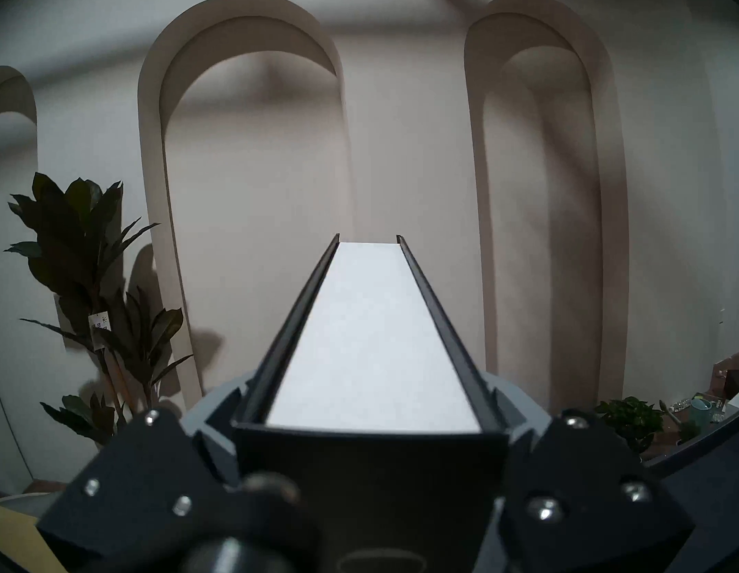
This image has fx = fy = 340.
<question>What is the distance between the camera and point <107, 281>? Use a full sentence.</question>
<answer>The depth of point <107, 281> is 119cm.</answer>
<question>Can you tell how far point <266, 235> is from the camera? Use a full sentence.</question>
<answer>The photo places point <266, 235> at a depth of 143cm.</answer>
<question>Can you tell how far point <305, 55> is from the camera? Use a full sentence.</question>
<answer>The distance between the camera and point <305, 55> comes out to 131cm.</answer>
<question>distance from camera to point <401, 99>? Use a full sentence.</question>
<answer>The depth of point <401, 99> is 122cm.</answer>
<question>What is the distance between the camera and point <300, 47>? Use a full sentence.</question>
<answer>From where the picture was taken, point <300, 47> is about 130cm away.</answer>
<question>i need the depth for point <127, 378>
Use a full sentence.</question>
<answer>Looking through the camera, point <127, 378> is about 124cm away.</answer>
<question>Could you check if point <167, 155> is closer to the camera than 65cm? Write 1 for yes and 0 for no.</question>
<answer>0</answer>
